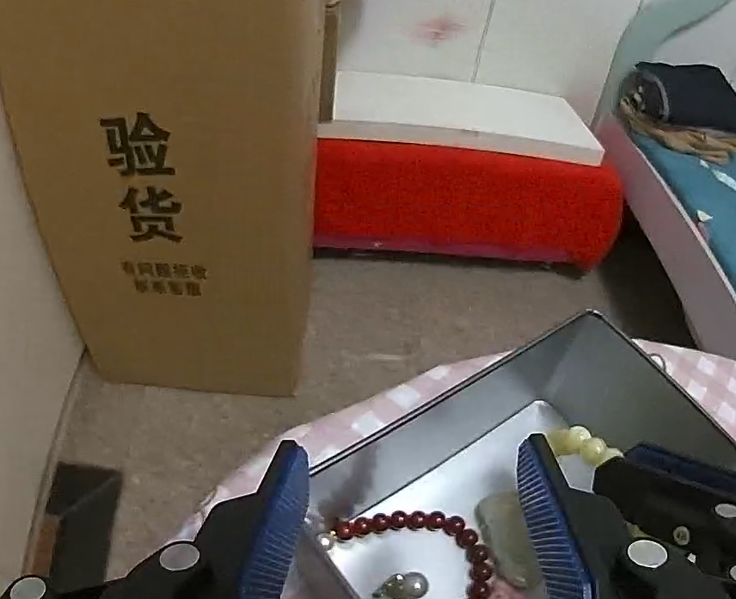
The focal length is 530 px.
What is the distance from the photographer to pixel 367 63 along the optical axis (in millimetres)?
1320

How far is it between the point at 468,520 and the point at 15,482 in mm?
863

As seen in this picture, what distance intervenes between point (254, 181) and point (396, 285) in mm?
657

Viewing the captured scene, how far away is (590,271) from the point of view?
4.724ft

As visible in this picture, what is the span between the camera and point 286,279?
0.873 metres

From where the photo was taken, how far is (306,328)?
1.212m

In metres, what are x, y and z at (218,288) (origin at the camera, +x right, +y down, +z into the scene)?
(-0.254, -0.020, 0.881)

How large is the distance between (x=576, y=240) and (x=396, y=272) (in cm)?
47.3

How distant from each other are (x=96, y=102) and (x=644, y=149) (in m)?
1.193

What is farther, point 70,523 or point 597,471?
point 70,523

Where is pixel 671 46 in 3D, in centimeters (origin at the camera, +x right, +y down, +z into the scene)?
(84.6, -74.0, 121.1)

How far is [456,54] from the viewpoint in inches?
51.36

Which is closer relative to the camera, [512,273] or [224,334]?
[224,334]

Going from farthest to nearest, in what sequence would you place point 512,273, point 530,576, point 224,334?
point 512,273 → point 224,334 → point 530,576

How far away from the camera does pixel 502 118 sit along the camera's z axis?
3.944 ft

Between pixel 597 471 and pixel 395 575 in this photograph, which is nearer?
pixel 597 471

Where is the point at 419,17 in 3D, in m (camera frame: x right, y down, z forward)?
(0.119, -0.726, 1.228)

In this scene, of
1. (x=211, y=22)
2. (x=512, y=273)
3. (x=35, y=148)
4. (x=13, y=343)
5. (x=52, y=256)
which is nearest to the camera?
(x=211, y=22)

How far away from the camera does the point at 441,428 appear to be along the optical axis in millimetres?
188

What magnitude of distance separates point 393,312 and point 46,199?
2.674ft

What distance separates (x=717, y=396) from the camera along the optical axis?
0.263 metres

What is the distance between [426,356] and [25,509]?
2.961 ft

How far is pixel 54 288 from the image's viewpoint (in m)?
0.873
